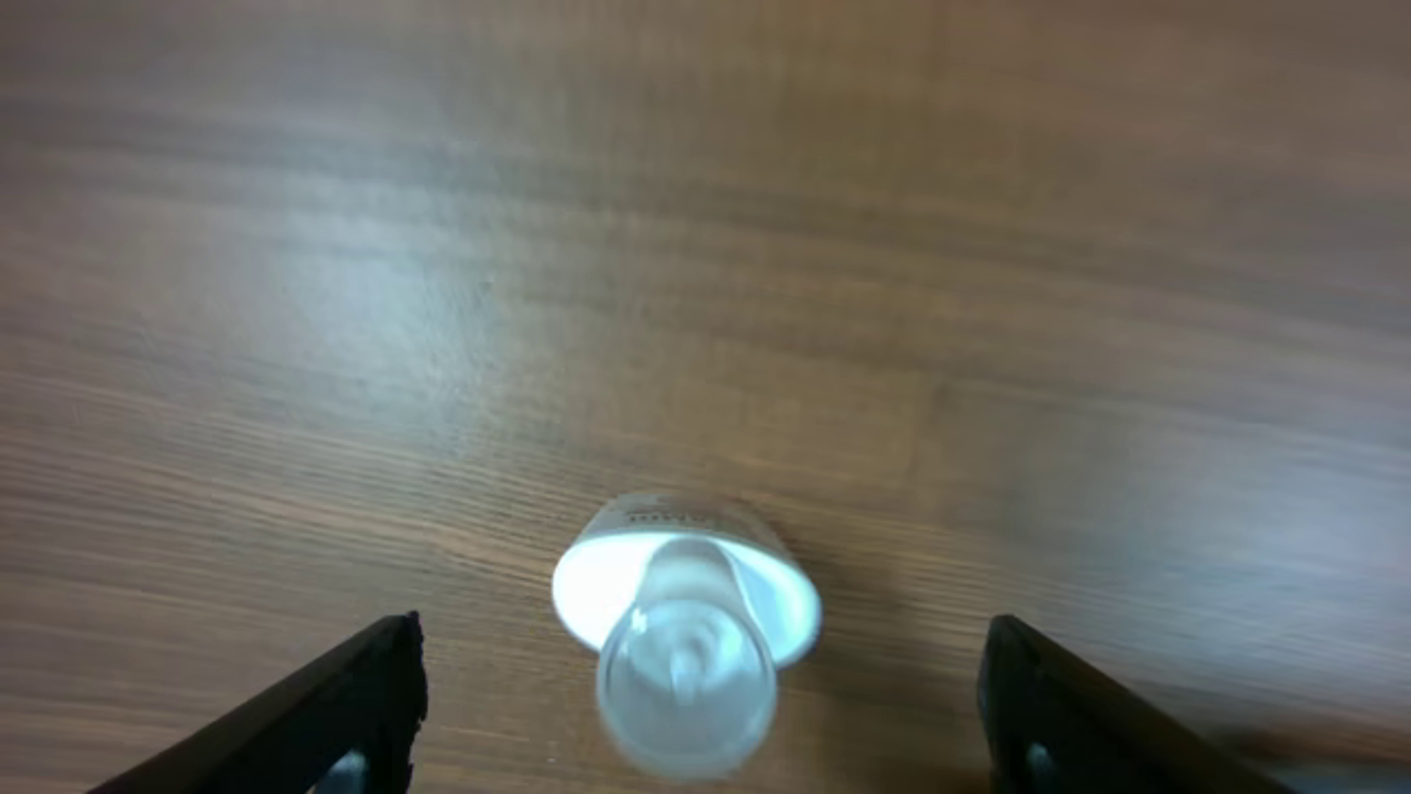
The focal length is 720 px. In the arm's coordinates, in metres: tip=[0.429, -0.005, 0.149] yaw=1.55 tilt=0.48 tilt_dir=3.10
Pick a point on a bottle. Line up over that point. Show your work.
Bottle: pixel (684, 587)
Going straight down, the gripper lands at: (702, 600)
Gap right in the picture ~ -0.003 m
Gap up in the picture ~ 0.000 m
Picture right, in the arm's axes = (cos(yaw), sin(yaw)) = (cos(1.55), sin(1.55)) = (0.021, 1.000)
Picture up, in the arm's axes = (-sin(yaw), cos(yaw)) = (-1.000, 0.021)
Move = gap right * picture right + gap up * picture up = -0.003 * (0.021, 1.000) + 0.000 * (-1.000, 0.021) = (0.000, -0.003) m
Goal = tip + move = (0.429, -0.005) + (0.000, -0.003) = (0.429, -0.008) m
Length of the move = sqrt(0.000**2 + (-0.003)**2) = 0.003 m
Lined up to begin with (within 0.02 m)? 0.003 < 0.02, so yes
